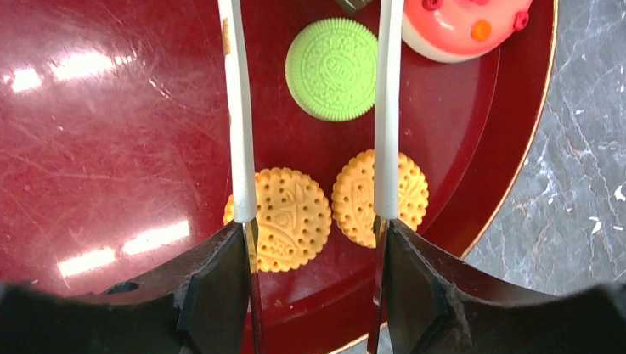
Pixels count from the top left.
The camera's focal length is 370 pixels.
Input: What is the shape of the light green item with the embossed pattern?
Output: Round, like a disc
Input: How far is the point at (59, 157) from where the picture was taken? Round it.
Output: 6 inches
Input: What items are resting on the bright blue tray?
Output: The tray is not blue; it is dark red, and it holds biscuit-like items.
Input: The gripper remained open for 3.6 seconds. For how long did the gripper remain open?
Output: The gripper remained open for 3.6 seconds.
Input: The point at (596, 87) or the green macaron located at (335, 69): which one is nearer the camera?
Output: the green macaron located at (335, 69)
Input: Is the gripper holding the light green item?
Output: No, it is not.
